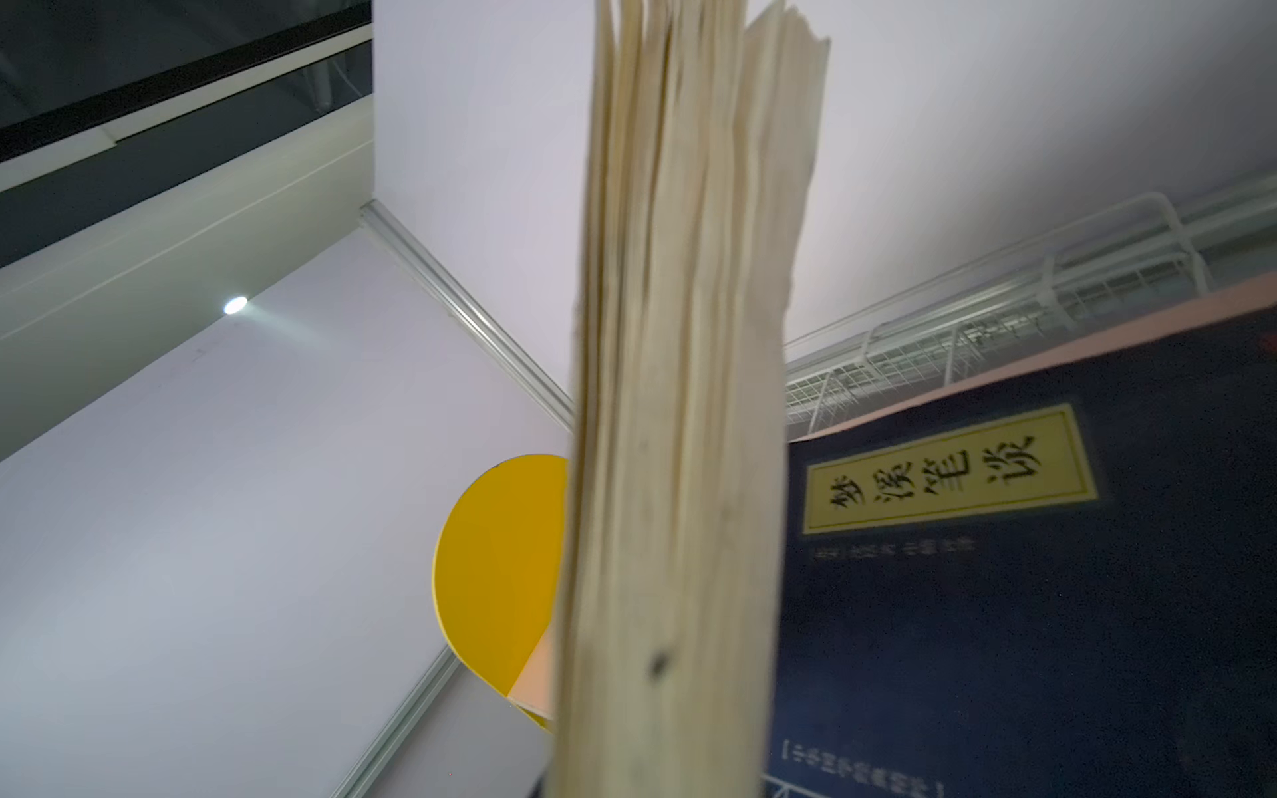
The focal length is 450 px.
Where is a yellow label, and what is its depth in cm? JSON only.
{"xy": [1013, 463], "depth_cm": 13.5}
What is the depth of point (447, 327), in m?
0.779
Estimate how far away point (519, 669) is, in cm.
39.5
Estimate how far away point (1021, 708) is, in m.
0.101
